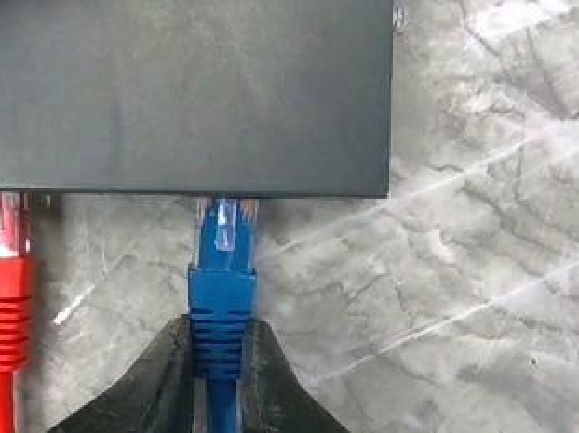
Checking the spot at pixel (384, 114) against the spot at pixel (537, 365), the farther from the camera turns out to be the spot at pixel (537, 365).
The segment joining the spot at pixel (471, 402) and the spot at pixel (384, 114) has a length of 69 millimeters.
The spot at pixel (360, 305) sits 157 millimeters from the camera.
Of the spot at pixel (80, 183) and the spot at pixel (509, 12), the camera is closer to the spot at pixel (80, 183).
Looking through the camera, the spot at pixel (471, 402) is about 160 millimeters away.
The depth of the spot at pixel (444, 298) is 159 millimeters.
